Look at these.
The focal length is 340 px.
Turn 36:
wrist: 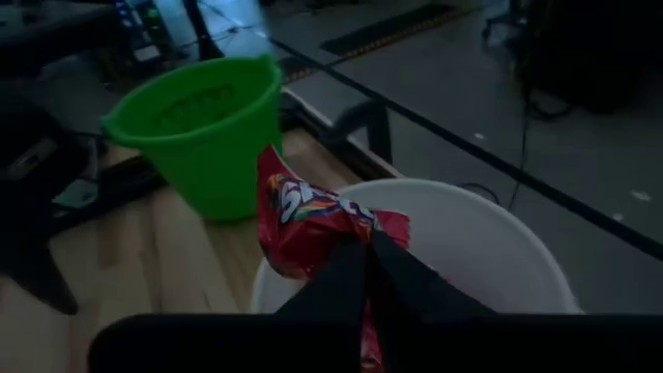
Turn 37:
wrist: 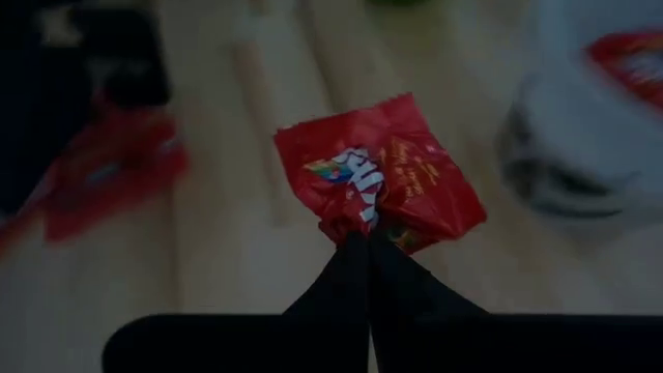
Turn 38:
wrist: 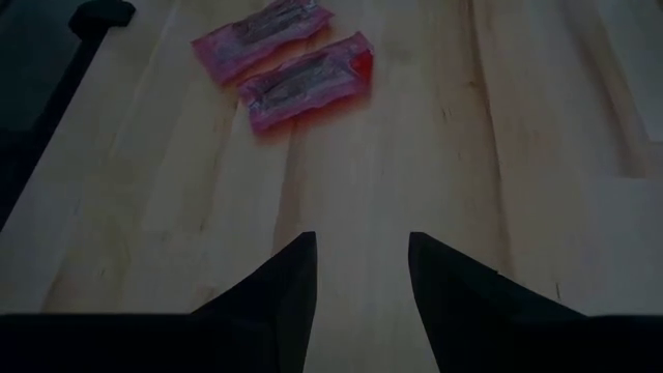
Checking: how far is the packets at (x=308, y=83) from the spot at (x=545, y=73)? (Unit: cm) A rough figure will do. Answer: About 17cm, straight-line.
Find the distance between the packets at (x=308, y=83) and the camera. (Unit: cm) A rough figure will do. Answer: 25cm.
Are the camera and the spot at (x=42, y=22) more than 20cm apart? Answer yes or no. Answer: yes
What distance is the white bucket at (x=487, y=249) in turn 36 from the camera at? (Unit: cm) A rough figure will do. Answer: I'd say 19cm.
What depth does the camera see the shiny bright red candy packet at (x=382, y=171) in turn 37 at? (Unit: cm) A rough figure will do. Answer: 11cm or so.
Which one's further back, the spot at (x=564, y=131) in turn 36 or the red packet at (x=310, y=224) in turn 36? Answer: The spot at (x=564, y=131) in turn 36 is farther.
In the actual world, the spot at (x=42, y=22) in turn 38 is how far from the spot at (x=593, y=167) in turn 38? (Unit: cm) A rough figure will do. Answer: ~49cm
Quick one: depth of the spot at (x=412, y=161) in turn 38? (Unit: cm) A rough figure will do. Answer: Roughly 22cm.
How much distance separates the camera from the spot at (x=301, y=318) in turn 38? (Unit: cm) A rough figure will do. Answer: Close to 8cm.
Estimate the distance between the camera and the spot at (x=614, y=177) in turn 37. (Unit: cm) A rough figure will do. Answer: The depth is 16cm.
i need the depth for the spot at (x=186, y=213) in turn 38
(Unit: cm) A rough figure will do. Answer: Approximately 22cm.
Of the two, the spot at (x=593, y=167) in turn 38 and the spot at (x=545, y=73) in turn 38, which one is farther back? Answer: That's the spot at (x=545, y=73) in turn 38.
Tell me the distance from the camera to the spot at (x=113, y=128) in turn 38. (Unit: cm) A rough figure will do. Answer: Somewhere near 26cm.
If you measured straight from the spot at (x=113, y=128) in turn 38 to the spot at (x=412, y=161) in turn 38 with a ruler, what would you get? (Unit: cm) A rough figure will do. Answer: Close to 23cm.
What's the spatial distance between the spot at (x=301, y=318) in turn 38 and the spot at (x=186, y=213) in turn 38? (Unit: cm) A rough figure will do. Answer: They're about 17cm apart.
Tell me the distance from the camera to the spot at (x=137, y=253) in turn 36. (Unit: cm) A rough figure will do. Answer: About 36cm.
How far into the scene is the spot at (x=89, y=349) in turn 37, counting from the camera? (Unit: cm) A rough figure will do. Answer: It's 20cm away.
